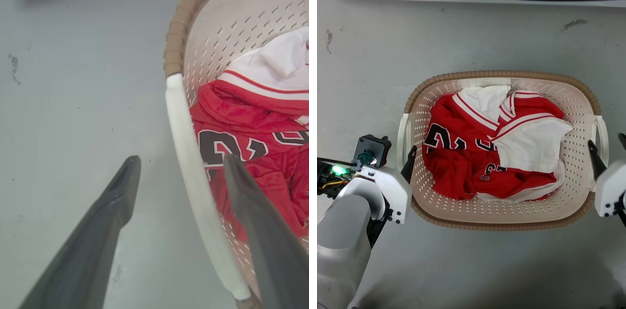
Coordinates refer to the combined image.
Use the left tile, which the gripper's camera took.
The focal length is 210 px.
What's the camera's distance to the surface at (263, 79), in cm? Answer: 21.2 cm.
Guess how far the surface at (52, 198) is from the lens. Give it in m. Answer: 0.304 m.
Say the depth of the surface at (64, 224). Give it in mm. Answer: 295 mm.
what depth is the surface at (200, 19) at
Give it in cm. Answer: 14.5 cm.
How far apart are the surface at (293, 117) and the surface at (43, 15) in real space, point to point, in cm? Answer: 36.4 cm.
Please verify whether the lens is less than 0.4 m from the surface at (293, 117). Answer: Yes.
